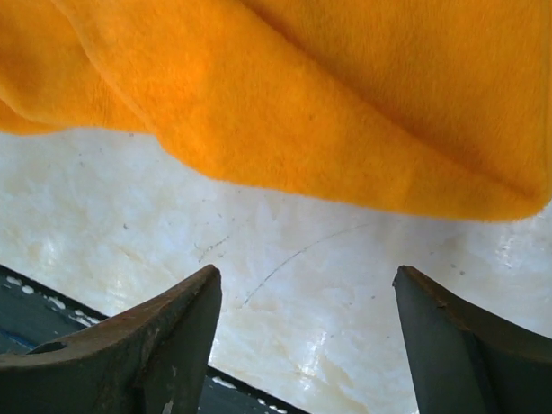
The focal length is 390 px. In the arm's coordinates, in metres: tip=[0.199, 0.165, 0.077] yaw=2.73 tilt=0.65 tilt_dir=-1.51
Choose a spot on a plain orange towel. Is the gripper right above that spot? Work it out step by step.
Plain orange towel: pixel (378, 103)
Spot straight below the gripper: (353, 223)
Gap right in the picture ≈ 0.011 m
Gap up in the picture ≈ 0.062 m
Picture right, in the arm's axes = (cos(yaw), sin(yaw)) = (cos(2.73), sin(2.73)) = (-0.916, 0.400)
Picture up, in the arm's axes = (-sin(yaw), cos(yaw)) = (-0.400, -0.916)
Move = gap right × picture right + gap up × picture up = 0.011 × (-0.916, 0.400) + 0.062 × (-0.400, -0.916) = (-0.035, -0.052) m
Goal = tip + move = (0.199, 0.165) + (-0.035, -0.052) = (0.164, 0.113) m
Distance to move = √((-0.035)² + (-0.052)²) = 0.063 m
Lined up (within 0.02 m)? 0.063 ≥ 0.02, so no
